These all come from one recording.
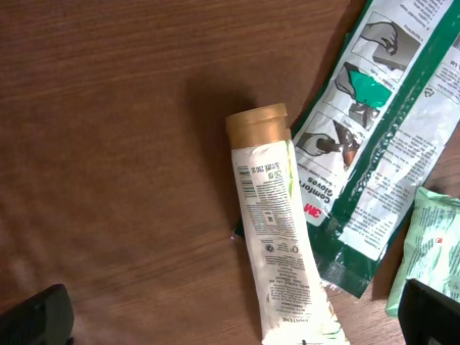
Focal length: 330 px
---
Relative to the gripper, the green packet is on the right.
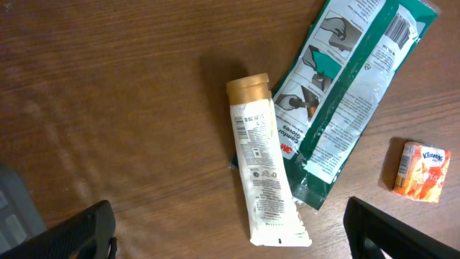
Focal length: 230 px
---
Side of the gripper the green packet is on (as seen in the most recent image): right
